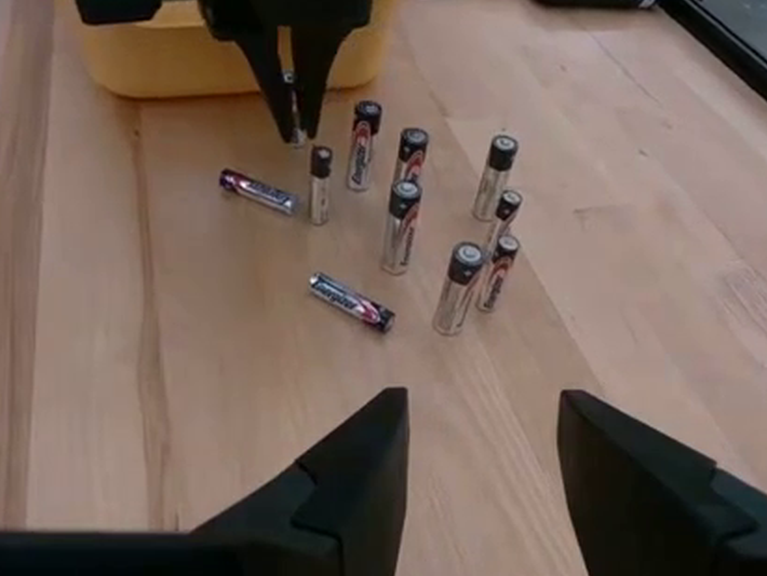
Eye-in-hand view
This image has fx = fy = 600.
The move that takes the tool tip to the yellow tray located at (185, 60), in its own frame, is 15.0 centimetres left, 6.5 centimetres up and 26.7 centimetres forward.
